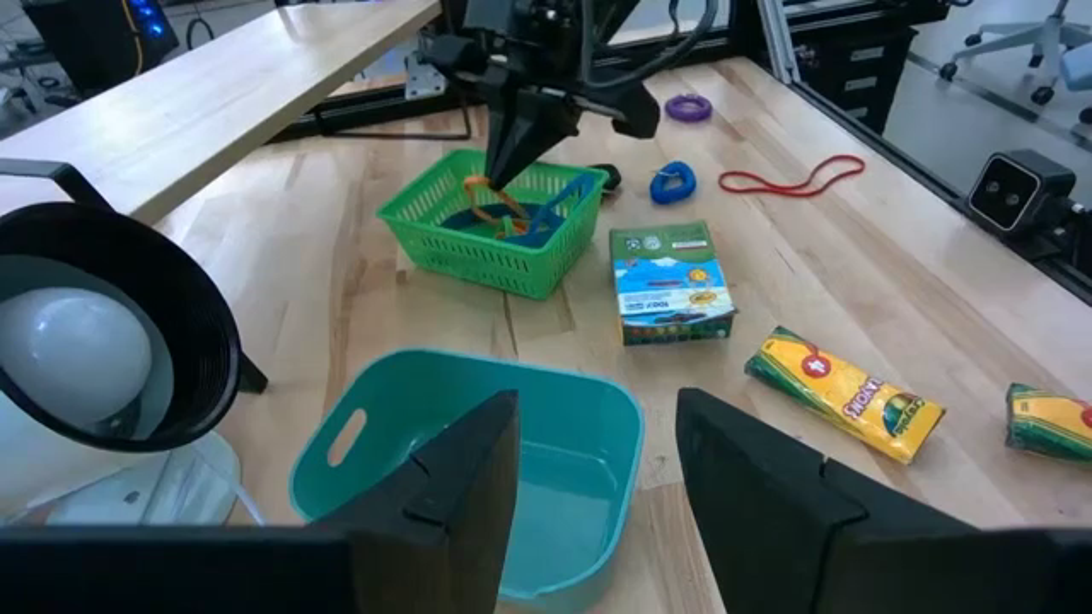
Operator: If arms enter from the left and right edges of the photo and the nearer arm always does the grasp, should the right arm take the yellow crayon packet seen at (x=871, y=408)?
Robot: yes
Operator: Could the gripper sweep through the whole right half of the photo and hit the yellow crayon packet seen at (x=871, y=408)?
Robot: yes
